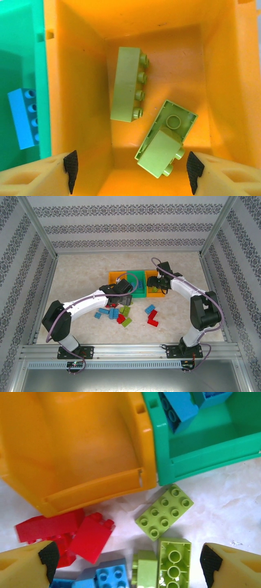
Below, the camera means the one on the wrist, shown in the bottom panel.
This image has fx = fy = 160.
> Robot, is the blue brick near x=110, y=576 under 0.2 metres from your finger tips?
yes
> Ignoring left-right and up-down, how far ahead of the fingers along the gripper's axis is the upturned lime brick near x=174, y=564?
4.9 centimetres or so.
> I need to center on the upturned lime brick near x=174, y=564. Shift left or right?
Right, judging by the image.
